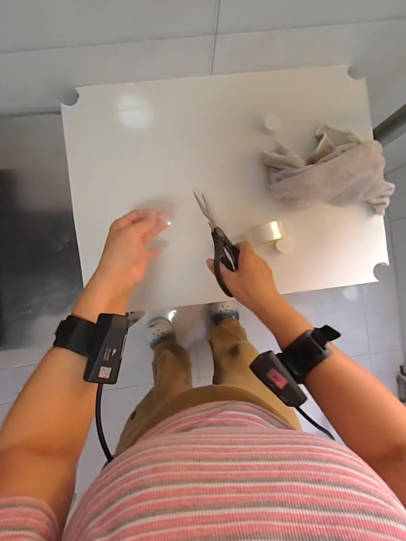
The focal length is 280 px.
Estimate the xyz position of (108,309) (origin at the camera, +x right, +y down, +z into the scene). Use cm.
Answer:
(-11.1, 4.6, 33.2)

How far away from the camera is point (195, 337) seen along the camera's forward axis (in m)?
1.260

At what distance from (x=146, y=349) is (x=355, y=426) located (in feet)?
3.132

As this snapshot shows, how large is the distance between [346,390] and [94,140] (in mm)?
565

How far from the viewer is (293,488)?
203 mm

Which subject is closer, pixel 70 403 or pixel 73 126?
pixel 70 403

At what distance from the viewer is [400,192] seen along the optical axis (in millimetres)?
1194

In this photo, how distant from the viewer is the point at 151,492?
0.646 ft

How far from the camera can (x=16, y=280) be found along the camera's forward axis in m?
0.544

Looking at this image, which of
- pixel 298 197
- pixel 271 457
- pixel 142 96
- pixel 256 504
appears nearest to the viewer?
pixel 256 504

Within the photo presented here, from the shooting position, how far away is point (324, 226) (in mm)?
598

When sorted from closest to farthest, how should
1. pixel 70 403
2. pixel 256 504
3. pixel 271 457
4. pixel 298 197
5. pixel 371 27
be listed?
pixel 256 504 → pixel 271 457 → pixel 70 403 → pixel 298 197 → pixel 371 27

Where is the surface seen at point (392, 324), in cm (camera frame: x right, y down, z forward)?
(89.5, 25.7, 133.5)

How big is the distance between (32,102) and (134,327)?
0.797m

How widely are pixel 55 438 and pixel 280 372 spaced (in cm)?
24.9

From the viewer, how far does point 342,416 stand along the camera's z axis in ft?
1.022

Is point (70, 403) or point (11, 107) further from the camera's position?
point (11, 107)

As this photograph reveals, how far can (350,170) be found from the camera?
500 millimetres

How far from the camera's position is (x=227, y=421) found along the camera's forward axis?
1.089 ft

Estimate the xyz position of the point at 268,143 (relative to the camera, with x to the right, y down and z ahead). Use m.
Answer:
(0.121, -0.235, 0.533)

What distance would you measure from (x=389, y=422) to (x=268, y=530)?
18.4 centimetres

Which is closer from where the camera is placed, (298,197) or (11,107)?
(298,197)

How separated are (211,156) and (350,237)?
0.327 m
